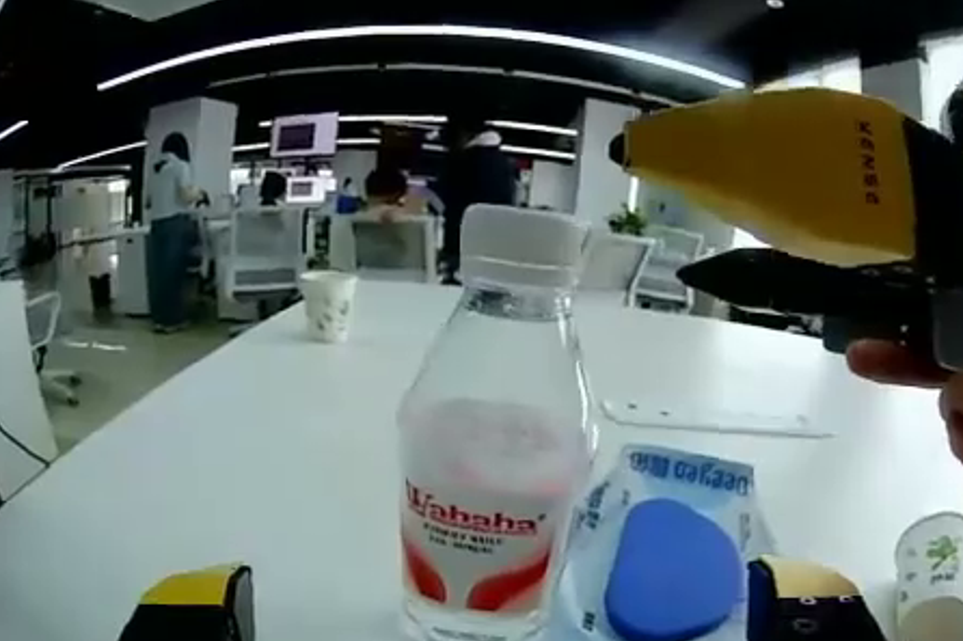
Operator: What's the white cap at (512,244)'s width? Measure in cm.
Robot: Roughly 1.7 cm.
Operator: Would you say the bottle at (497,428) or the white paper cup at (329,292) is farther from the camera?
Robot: The white paper cup.
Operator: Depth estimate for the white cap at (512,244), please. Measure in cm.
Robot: Roughly 10.2 cm.
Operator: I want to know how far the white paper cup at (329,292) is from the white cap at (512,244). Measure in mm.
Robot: Roughly 471 mm.
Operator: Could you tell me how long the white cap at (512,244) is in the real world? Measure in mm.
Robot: Roughly 29 mm.
